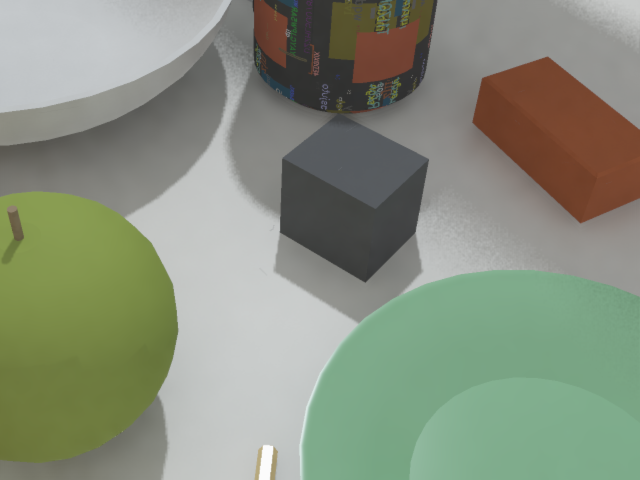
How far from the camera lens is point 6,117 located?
1.031 ft

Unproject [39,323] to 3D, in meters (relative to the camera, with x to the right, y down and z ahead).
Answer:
(-0.069, 0.021, 0.227)

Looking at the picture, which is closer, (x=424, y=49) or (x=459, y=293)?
(x=459, y=293)

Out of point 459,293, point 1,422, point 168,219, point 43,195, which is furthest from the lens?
point 168,219

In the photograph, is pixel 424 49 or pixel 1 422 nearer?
pixel 1 422

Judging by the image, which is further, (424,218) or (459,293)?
(424,218)

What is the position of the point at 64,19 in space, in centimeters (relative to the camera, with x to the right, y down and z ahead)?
(-11.9, -10.3, 42.9)

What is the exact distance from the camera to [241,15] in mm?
447

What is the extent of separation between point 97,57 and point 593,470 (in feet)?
0.889

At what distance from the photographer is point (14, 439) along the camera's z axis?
0.235 metres

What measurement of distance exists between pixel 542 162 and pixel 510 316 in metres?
0.085

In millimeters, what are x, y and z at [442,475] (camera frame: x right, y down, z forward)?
(36, 70, 272)

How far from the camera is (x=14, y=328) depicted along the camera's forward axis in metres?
0.225

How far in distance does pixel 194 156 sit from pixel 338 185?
0.086m

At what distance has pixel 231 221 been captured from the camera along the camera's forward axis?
34.7 cm

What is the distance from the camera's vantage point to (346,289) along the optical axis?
32.6 centimetres

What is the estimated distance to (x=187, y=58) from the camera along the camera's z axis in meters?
0.348

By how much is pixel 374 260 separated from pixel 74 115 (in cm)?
11.8

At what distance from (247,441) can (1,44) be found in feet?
0.764

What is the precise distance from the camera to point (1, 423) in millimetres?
231

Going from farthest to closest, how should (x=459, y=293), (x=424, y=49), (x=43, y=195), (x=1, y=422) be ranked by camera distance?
1. (x=424, y=49)
2. (x=459, y=293)
3. (x=43, y=195)
4. (x=1, y=422)

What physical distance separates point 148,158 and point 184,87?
4.9cm

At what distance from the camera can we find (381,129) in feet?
1.283
